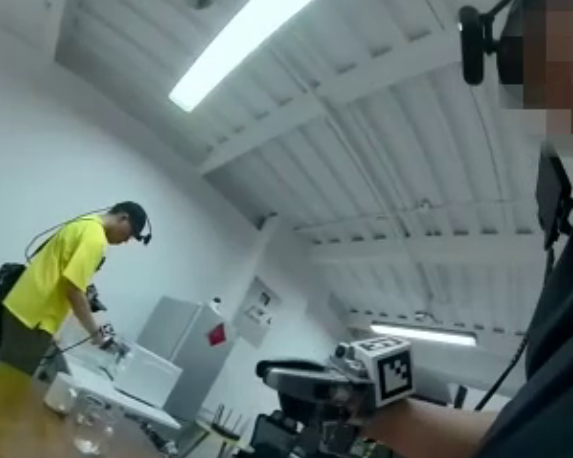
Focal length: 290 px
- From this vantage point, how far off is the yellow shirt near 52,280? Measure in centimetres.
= 104.7
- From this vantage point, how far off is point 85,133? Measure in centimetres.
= 209.0
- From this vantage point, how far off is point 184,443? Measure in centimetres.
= 184.6
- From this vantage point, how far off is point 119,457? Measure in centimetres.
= 49.5
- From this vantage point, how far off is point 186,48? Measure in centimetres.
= 202.7
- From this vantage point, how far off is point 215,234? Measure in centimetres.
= 285.2
